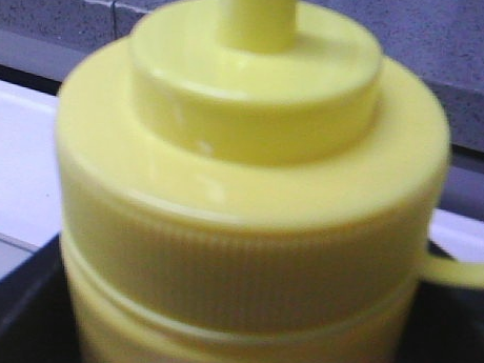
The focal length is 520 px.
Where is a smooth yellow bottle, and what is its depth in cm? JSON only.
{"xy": [254, 160], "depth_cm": 6.5}
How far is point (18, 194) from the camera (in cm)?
33.7
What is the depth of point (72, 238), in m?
0.07
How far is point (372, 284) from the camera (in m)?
0.07
